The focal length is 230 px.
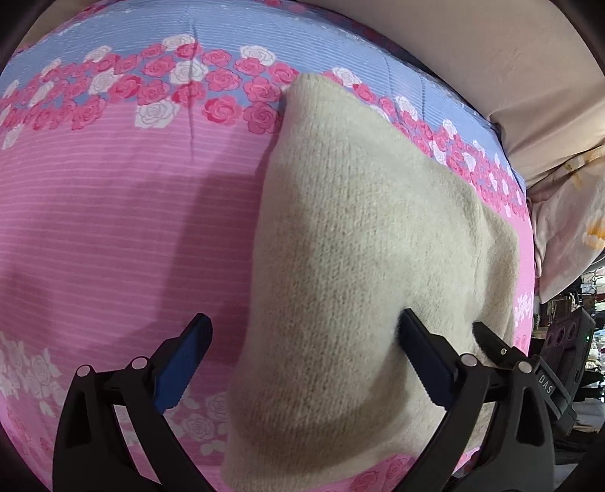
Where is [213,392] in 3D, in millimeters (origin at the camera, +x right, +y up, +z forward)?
(-53, -85, 112)

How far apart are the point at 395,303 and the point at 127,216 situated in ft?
0.51

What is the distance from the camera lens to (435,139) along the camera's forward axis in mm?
248

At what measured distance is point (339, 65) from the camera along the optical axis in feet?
0.68

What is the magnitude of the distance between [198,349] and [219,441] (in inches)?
3.06

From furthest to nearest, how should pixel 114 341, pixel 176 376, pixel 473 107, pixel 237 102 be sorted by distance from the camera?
1. pixel 473 107
2. pixel 237 102
3. pixel 114 341
4. pixel 176 376

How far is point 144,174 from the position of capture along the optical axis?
117 mm

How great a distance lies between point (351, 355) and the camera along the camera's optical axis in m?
0.09

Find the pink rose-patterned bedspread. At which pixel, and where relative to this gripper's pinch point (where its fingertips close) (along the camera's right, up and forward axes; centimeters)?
(114, 212), offset (-11.5, 5.7, -2.4)

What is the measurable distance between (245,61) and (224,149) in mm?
110

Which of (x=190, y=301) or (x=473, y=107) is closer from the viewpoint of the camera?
(x=190, y=301)

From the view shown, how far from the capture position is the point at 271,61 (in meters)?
0.17

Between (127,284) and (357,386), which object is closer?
(357,386)

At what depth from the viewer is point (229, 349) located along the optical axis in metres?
0.12

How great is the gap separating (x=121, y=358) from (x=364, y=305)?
0.14 m

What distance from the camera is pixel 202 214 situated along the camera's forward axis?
0.13 metres

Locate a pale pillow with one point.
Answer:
(567,227)

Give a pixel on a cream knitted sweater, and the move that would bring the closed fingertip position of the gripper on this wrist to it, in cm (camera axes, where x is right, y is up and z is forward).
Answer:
[352,242], offset (2.2, 3.7, -3.2)

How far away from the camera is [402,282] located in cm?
10.7

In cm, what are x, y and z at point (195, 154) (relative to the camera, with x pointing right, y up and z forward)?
(-7.0, 6.1, 13.2)
